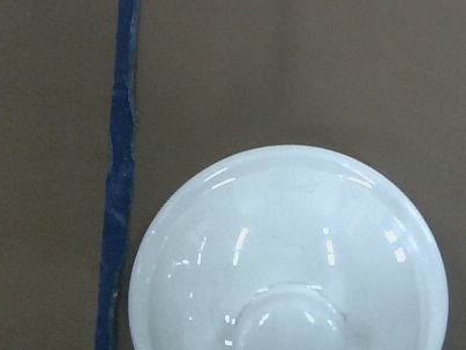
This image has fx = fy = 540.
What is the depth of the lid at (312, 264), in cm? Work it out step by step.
Real span ≈ 10.3 cm
Opposite edges: (134, 264), (442, 264)
Span in pixels = 442 − 134 = 308 px
Depth = focal length × real span / span in pixels = 540 × 10.3 / 308 = 18.1 cm
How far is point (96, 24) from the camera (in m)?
0.188
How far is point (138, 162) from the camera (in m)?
0.190
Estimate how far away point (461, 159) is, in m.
0.193
